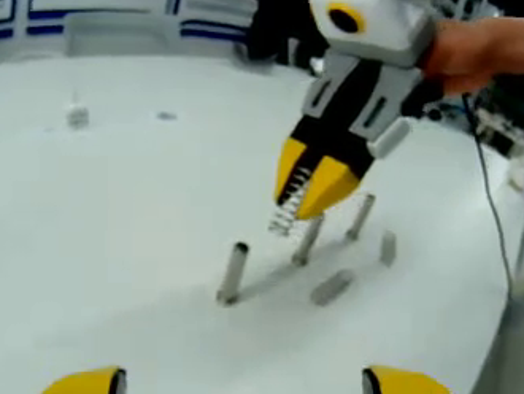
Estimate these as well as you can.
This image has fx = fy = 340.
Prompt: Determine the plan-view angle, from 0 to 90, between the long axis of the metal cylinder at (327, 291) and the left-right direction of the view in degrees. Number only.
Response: 46

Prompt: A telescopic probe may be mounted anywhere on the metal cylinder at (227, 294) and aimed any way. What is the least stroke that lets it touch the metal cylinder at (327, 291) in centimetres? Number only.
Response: 7

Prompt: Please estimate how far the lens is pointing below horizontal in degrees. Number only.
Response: 30

